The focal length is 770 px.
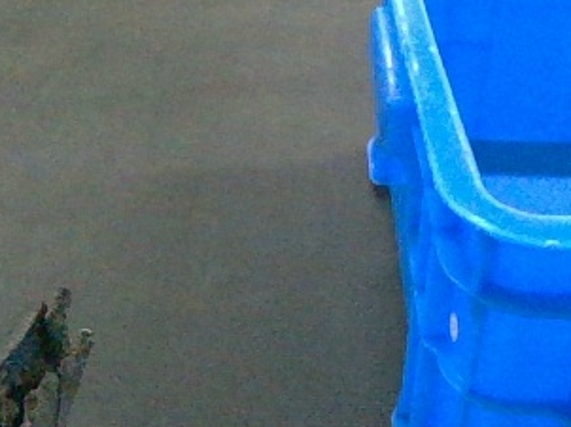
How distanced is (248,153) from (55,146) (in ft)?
0.465

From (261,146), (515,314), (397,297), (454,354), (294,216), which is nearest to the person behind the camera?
(515,314)

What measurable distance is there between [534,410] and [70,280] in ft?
0.917

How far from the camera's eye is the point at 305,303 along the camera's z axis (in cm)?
42.3

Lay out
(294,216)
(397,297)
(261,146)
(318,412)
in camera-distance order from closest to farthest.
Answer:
1. (318,412)
2. (397,297)
3. (294,216)
4. (261,146)

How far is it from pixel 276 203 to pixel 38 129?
8.27 inches

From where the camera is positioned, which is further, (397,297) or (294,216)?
(294,216)

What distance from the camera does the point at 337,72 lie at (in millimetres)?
676

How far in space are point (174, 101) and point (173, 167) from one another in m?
0.108

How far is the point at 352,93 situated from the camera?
64.0 centimetres

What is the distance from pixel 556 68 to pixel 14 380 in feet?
1.589

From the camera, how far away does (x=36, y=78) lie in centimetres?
66.8

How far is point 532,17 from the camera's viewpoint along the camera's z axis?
48.5 centimetres

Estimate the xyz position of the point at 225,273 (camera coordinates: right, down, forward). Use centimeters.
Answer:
(-3.4, 3.4, 44.6)

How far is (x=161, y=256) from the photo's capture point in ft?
1.505

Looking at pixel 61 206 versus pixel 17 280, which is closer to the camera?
pixel 17 280

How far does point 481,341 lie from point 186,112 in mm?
420

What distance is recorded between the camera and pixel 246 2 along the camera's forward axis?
0.827 meters

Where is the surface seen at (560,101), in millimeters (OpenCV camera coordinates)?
(191, -78, 520)

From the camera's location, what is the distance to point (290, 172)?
53.5 cm

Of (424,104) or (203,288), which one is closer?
(424,104)

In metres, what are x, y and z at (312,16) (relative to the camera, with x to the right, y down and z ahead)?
(0.029, -0.209, 0.796)

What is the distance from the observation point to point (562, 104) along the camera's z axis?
0.522m
